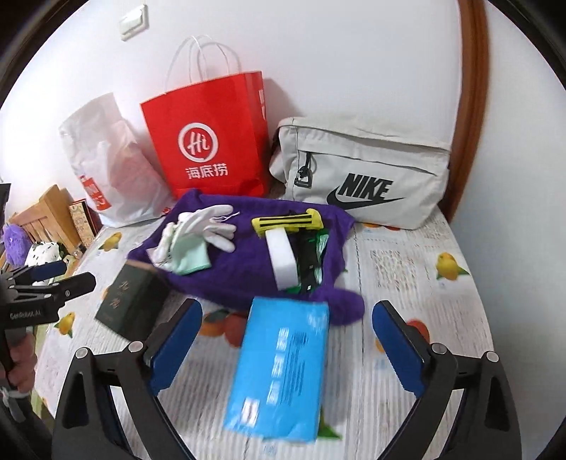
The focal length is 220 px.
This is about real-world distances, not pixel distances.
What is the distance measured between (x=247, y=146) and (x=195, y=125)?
0.11m

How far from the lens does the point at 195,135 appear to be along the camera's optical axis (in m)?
0.35

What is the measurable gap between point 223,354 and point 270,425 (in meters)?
0.13

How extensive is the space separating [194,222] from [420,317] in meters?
0.37

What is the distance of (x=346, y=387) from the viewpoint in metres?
0.21

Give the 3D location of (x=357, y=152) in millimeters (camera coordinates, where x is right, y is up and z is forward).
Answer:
(119, 151, 338)

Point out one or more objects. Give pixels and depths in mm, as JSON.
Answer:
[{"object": "blue pack", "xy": [283, 368], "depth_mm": 185}, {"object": "grey pouch", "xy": [361, 173], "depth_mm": 345}]

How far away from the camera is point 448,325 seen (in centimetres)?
24.3

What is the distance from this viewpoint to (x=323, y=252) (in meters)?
0.33

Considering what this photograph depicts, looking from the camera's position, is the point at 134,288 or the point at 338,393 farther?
the point at 134,288

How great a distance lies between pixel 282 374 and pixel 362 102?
518 millimetres

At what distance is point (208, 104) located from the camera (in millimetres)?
312

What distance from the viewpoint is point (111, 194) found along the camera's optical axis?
13.89 inches

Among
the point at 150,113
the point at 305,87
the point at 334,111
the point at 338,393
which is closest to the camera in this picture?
the point at 338,393

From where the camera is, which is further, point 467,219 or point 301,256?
point 467,219

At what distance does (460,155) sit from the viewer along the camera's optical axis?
40.7 cm

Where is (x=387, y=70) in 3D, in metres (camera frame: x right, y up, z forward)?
(0.219, 0.373, 0.333)

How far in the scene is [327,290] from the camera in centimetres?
26.8
